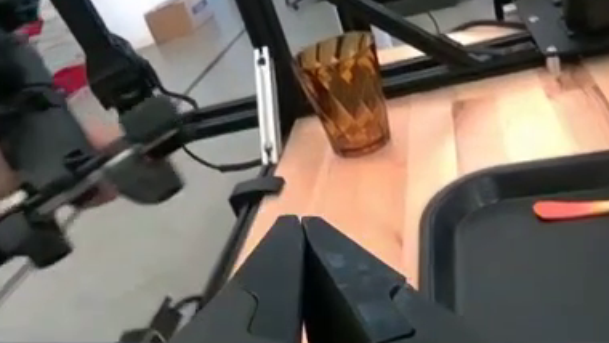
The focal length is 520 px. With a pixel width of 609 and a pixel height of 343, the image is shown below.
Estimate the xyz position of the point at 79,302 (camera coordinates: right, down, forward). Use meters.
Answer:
(-0.822, 0.476, 1.841)

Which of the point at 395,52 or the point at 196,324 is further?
the point at 395,52

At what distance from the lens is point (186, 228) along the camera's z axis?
2.061 metres

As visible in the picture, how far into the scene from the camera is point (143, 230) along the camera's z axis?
2153mm

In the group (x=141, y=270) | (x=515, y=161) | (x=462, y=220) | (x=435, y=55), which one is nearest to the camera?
(x=462, y=220)

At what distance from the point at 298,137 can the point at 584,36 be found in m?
0.338

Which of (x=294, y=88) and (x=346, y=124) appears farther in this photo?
(x=294, y=88)

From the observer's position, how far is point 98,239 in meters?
2.214

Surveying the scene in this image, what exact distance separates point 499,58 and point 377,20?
14.7 centimetres

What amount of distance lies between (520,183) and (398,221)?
10.1 cm

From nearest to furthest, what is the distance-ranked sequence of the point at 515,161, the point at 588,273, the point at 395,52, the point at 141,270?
the point at 588,273 → the point at 515,161 → the point at 395,52 → the point at 141,270

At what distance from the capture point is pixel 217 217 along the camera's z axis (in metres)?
2.073

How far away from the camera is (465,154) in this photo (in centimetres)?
51.4

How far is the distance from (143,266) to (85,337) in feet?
1.092

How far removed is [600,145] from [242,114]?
44.0 centimetres

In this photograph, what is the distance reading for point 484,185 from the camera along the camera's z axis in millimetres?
435

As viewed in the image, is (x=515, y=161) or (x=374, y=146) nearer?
(x=515, y=161)

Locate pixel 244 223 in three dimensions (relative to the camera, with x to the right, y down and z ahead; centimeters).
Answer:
(-6.3, 5.3, 53.2)

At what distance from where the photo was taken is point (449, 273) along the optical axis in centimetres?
38.3

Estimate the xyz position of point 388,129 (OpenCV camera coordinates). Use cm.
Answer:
(9.0, -4.7, 57.7)

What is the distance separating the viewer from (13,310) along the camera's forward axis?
1.929m

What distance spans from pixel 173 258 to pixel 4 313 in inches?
28.33

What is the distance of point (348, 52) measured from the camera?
1.762ft
